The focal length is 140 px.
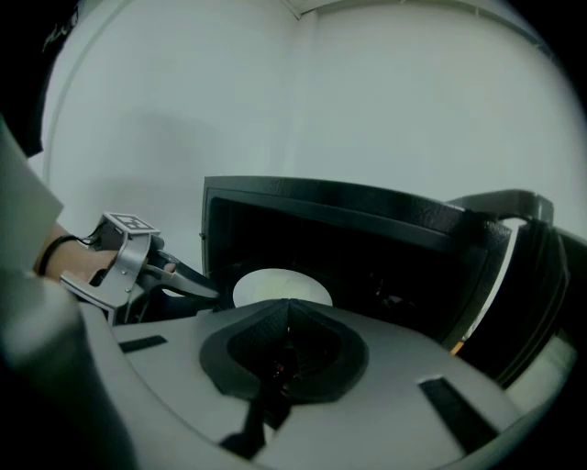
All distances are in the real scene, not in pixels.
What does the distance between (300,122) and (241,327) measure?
0.797m

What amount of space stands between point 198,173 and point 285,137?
453mm

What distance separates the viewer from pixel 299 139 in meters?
0.602

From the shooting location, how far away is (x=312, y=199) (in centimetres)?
11.6

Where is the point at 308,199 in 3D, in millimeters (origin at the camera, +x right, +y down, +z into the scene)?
(13, -28, 118)

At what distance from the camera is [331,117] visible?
1.682 ft

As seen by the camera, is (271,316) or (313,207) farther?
(313,207)

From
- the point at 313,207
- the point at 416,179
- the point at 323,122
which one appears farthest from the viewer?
the point at 323,122

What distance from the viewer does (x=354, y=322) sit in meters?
0.068

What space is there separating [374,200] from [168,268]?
225 millimetres

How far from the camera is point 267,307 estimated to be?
0.289 feet

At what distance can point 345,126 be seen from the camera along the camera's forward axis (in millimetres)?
491

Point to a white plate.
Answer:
(281,285)

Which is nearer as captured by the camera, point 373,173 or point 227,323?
point 227,323

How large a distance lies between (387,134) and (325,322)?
653mm

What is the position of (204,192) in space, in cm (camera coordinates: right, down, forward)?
(-15.9, -7.0, 21.7)

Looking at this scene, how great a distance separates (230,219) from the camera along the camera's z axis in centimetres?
24.2

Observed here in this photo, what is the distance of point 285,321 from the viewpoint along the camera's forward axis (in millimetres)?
96
